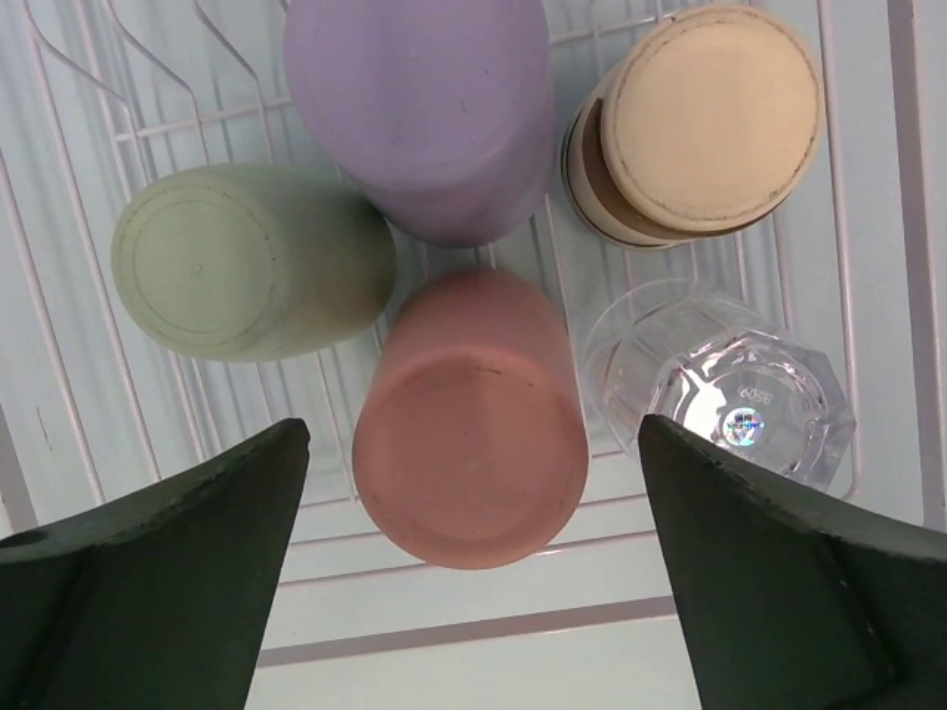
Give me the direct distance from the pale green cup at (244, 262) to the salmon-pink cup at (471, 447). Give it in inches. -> 3
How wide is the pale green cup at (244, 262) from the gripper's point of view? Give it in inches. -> 2
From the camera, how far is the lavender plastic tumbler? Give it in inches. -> 5
